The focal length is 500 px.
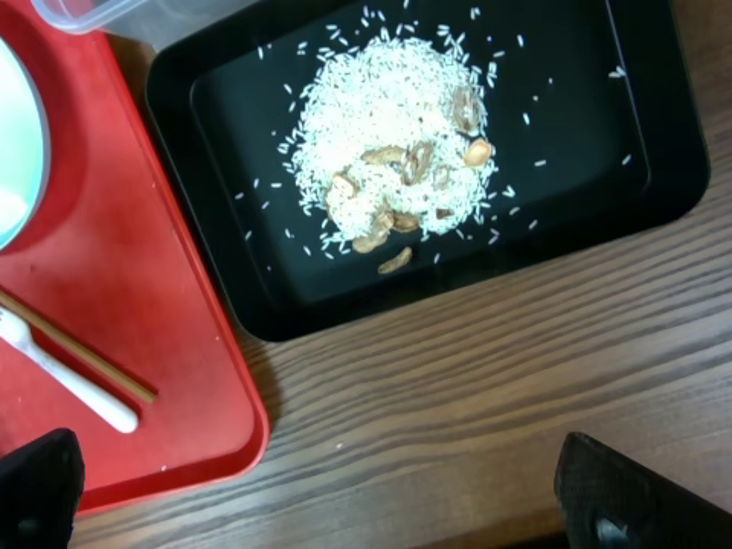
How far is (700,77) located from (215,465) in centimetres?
40.3

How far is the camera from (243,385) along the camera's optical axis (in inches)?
14.03

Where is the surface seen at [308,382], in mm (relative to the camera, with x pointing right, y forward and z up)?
(-42, 354, -77)

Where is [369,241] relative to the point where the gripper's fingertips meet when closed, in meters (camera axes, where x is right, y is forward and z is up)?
(0.011, 0.228, 0.056)

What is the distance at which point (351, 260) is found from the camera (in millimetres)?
328

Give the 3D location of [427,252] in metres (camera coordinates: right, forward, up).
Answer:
(0.039, 0.323, 0.014)

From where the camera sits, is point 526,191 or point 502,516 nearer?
point 526,191

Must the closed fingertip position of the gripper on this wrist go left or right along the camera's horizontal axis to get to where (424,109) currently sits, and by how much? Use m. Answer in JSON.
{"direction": "right", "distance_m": 0.044}

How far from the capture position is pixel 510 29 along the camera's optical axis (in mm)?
288

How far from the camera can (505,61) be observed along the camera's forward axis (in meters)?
0.292

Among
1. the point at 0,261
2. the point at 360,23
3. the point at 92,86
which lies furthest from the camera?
the point at 0,261

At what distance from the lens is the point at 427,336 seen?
339 millimetres

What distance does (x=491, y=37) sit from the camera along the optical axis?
29.0cm

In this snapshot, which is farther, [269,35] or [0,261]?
[0,261]

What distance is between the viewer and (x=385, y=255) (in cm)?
32.5

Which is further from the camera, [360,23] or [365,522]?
[365,522]

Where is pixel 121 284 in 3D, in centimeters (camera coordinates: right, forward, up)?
(-17.9, 34.6, -0.7)

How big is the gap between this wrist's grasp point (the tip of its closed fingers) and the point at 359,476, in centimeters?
29.8

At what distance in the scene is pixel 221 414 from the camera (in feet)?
1.195

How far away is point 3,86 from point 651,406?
19.00 inches

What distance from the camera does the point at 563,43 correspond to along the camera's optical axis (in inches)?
11.34

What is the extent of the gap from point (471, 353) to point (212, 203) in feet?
0.649

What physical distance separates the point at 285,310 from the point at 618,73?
24.5 cm

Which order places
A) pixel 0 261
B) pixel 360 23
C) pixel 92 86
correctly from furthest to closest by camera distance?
pixel 0 261 → pixel 92 86 → pixel 360 23

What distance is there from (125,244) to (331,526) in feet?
0.868

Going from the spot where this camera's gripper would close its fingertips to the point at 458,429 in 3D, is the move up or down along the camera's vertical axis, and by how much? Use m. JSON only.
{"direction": "down", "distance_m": 0.074}

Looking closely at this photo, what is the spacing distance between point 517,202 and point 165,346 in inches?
10.38
